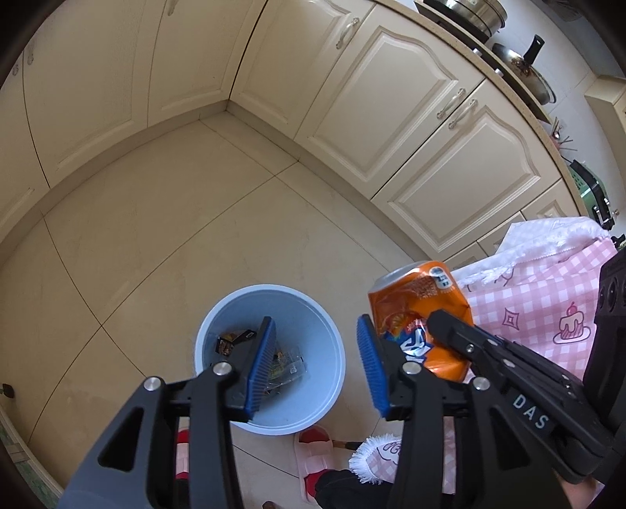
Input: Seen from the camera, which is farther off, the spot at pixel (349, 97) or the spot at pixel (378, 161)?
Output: the spot at pixel (378, 161)
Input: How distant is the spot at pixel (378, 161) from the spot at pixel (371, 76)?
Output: 32.0 centimetres
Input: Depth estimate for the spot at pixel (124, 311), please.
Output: 45.6 centimetres
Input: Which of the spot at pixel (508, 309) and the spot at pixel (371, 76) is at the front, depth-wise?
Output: the spot at pixel (508, 309)
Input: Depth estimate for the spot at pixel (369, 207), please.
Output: 96.6 centimetres
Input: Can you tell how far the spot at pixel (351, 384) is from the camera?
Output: 64.0 centimetres
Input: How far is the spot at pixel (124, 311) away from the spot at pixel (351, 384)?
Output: 65.7 centimetres
